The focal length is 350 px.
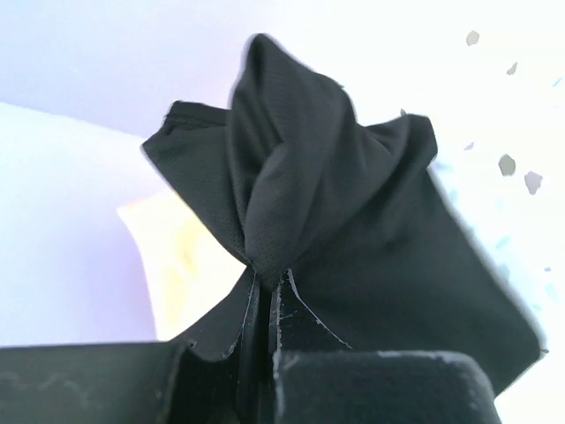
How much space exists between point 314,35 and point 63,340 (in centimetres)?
44.1

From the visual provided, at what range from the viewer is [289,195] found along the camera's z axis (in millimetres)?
133

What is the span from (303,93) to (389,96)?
0.248 m

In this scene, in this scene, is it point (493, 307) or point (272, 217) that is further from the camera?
point (493, 307)

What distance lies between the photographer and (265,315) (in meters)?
0.091

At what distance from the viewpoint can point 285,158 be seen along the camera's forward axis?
0.134m

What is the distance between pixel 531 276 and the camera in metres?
0.268

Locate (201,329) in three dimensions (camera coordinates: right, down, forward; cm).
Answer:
(-2.0, 2.7, 8.0)

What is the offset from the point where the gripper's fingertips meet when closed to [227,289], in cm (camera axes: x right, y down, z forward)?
(-4.8, 4.4, 16.9)

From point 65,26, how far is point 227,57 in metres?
0.148

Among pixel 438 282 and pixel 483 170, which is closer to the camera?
pixel 438 282

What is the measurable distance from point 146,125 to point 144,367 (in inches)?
20.60

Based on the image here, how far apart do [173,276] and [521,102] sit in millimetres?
352

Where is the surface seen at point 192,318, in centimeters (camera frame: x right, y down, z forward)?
(-9.5, 10.3, 34.2)

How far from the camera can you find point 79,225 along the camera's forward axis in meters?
0.434

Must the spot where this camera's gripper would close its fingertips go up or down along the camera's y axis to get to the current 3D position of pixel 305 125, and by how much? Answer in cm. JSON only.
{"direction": "up", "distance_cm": 6.0}

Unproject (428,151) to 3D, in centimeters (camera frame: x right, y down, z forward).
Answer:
(11.9, -5.4, 29.1)

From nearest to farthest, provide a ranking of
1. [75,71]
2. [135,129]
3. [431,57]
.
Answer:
1. [431,57]
2. [75,71]
3. [135,129]

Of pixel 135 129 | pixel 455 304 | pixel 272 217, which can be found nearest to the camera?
pixel 272 217

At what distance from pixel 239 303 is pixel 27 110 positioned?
0.467 meters

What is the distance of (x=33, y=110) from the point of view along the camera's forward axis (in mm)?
421

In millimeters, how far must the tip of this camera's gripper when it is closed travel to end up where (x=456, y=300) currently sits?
179

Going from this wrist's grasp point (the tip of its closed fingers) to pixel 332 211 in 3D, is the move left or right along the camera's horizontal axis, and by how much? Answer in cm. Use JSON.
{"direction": "right", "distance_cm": 2.8}

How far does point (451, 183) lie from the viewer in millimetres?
311

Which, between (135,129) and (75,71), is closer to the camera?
(75,71)

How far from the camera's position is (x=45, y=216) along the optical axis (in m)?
0.408

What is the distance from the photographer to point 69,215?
0.428m
